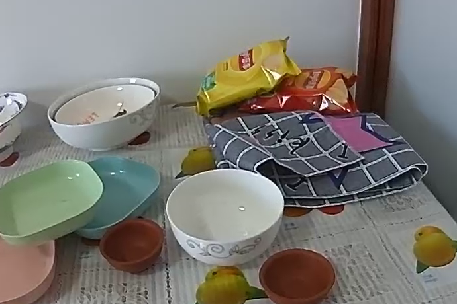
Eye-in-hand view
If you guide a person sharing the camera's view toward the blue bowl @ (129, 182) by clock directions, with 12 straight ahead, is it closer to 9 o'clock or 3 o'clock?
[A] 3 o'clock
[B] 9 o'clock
B
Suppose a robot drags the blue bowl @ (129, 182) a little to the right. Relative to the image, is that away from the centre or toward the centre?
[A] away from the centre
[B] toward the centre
B
